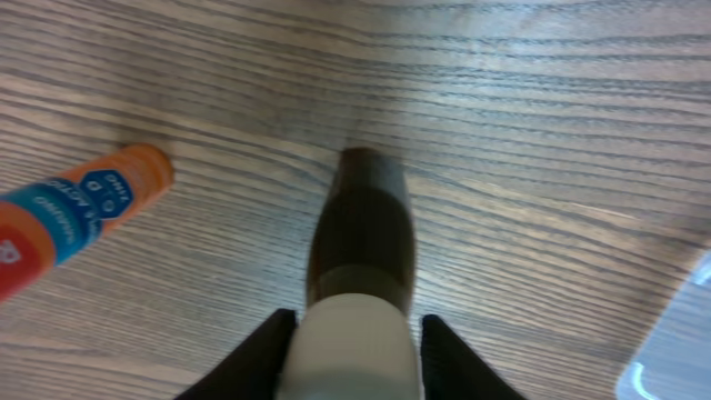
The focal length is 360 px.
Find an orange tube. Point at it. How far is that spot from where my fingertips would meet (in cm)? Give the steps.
Where the fingertips would meet: pixel (353, 328), depth: about 9.5 cm
Orange tube: pixel (82, 206), depth: about 12.3 cm
Ahead = object depth - fingertip depth = 12.3 - 9.5 = 2.8 cm
Right of the fingertips: about -9.3 cm
Down from the fingertips: about -3.2 cm
Straight-line distance = sqrt(ahead^2 + right^2 + down^2) = sqrt(2.8^2 + (-9.3)^2 + (-3.2)^2) = 10.2 cm
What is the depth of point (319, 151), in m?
0.163
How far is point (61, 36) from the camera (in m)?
0.153
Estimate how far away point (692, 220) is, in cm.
16.3
